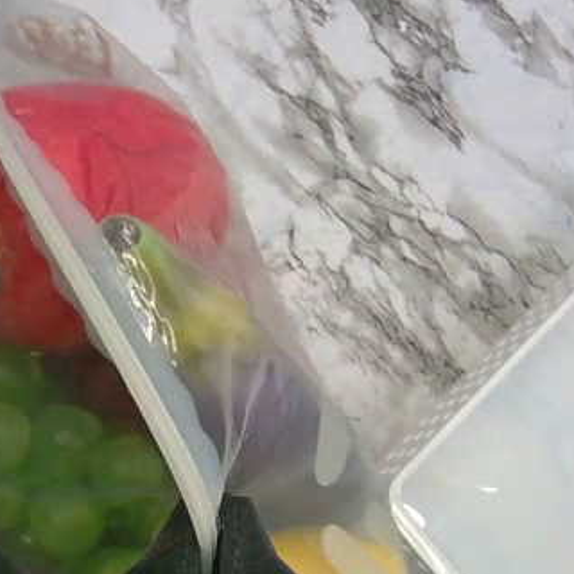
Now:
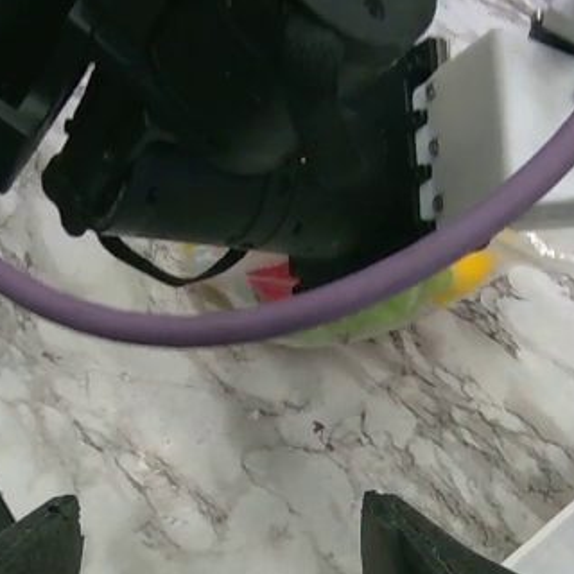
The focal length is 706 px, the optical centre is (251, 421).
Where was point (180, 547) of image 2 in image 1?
hidden
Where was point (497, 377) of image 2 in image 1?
[440, 175]
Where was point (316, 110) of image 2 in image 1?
moved
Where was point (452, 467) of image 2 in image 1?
[391, 288]
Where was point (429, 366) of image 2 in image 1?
[364, 166]
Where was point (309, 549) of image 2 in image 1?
hidden
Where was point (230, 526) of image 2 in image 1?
hidden
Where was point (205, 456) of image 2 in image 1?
hidden
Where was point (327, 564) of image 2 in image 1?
hidden
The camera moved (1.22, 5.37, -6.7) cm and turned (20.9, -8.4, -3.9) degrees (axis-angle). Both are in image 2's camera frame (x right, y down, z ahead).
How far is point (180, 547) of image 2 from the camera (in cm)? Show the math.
Match in image 1: hidden, so can't triangulate
Depth by eye ≈ 45.9 cm
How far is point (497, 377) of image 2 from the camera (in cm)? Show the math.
Match in image 1: (440, 175)
Lens distortion: small
With the camera's turn undone = (440, 175) rotated by (-20.9, 8.4, 3.9) degrees = (551, 453)
Disparity in y = 453 - 377 = 76 px
Pixels from centre = 453 - 421 = 32 px
Depth = (focal length · move down - pixels from centre · move ahead) / disparity = (706 · 5.37 - 32 · (-6.7)) / 76 = (3791.22 - (-214.4)) / 76 = 4005.62 / 76 = 52.7 cm
